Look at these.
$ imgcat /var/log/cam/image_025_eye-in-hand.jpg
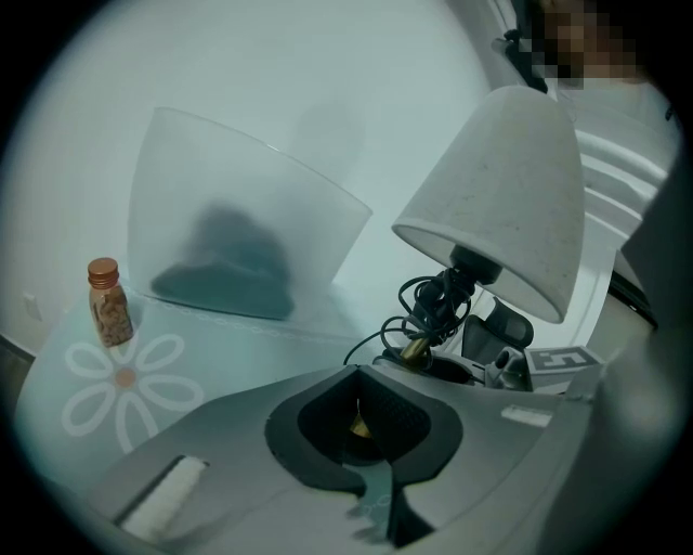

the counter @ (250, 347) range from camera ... 7.6 inches
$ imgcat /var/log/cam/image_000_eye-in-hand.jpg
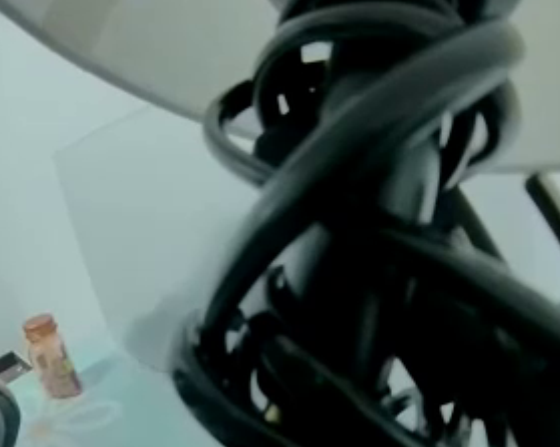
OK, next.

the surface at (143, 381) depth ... 10.1 inches
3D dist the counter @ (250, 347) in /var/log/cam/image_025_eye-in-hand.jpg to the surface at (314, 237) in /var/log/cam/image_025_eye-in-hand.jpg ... 7.1 inches
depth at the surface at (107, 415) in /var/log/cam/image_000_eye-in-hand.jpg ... 8.2 inches
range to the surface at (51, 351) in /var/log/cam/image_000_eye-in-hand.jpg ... 8.8 inches
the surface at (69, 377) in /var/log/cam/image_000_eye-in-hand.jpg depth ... 9.1 inches
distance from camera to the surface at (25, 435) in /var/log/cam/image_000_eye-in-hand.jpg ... 6.8 inches
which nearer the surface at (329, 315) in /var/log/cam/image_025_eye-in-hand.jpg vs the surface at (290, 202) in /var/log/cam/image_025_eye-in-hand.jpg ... the surface at (290, 202) in /var/log/cam/image_025_eye-in-hand.jpg
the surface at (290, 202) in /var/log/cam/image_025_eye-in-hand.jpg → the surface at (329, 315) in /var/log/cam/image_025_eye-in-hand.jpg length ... 10.5 inches
